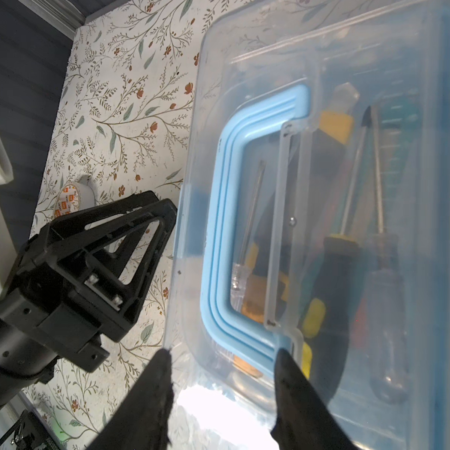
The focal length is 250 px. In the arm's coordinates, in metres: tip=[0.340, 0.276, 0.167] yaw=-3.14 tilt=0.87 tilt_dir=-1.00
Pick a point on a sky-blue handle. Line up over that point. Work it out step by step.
Sky-blue handle: pixel (218, 233)
Going straight down, the gripper lands at: (253, 347)
Gap right in the image ~ -0.019 m
Gap up in the image ~ 0.053 m
Image right, in the arm's axes = (cos(yaw), sin(yaw)) = (cos(-3.14), sin(-3.14)) = (-1.000, -0.002)
Image up, in the arm's axes = (-sin(yaw), cos(yaw)) = (0.002, -1.000)
Move = gap right * image right + gap up * image up = -0.019 * (-1.000, -0.002) + 0.053 * (0.002, -1.000) = (0.019, -0.053) m
New position = tip + move = (0.340, 0.276) + (0.019, -0.053) = (0.359, 0.223) m
Distance to move = sqrt(0.019**2 + (-0.053)**2) = 0.056 m
Lined up before the move (within 0.02 m)? 0.056 >= 0.02, so no
